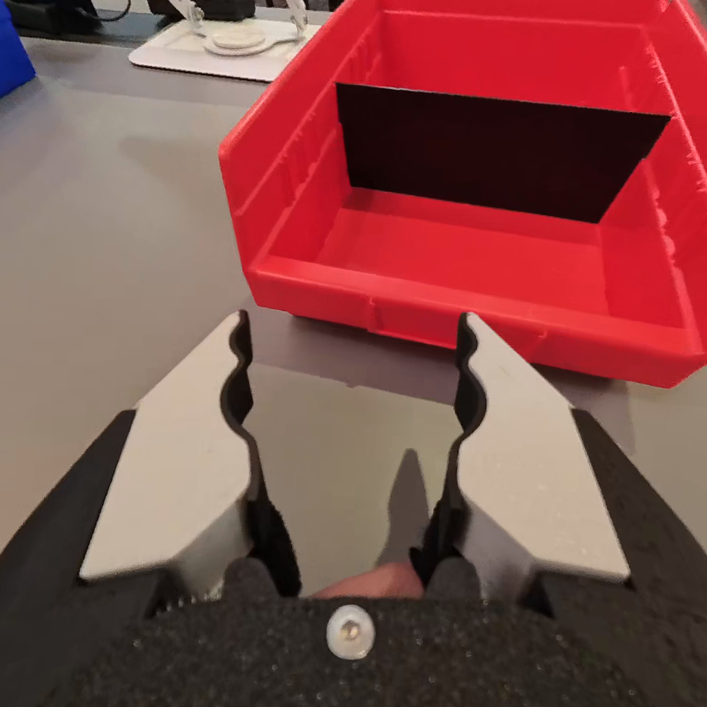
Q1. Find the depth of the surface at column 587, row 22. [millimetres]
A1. Looks like 301 millimetres.

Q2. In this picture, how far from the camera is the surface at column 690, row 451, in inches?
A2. 7.6 inches from the camera.

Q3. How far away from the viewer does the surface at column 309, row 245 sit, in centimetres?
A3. 25.3 centimetres from the camera.

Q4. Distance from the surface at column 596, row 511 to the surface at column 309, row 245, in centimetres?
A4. roughly 21.9 centimetres

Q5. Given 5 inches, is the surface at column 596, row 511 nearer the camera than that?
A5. yes

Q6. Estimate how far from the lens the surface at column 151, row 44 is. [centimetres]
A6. The depth is 49.3 centimetres.

